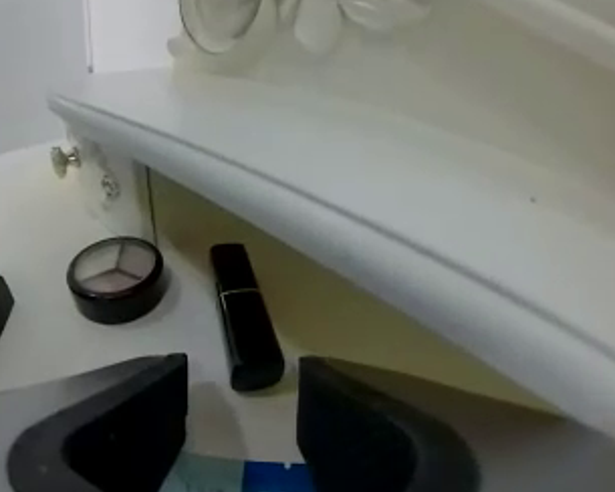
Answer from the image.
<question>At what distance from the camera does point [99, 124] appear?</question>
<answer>0.099 metres.</answer>
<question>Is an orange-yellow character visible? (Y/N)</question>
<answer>N.</answer>
